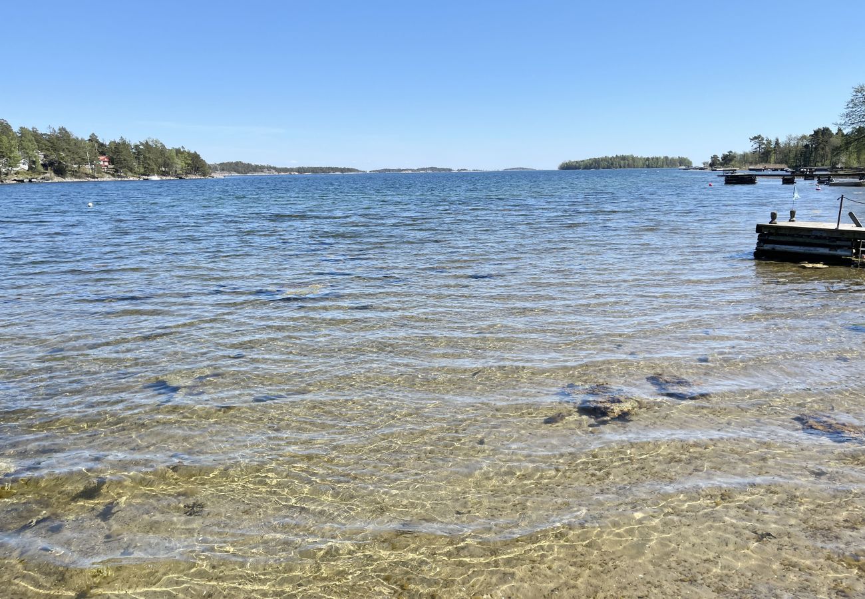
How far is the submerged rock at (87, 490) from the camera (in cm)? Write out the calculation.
Opposite edges: (72, 499), (105, 479)
Real size ≈ 39.6 cm
Apparent size = √((105 − 72)² + (499 − 479)²) = 39 px
Focal length ≈ 510 px
Depth = focal length × real size / apparent size = 510 × 39.6 / 39 = 517.8 cm
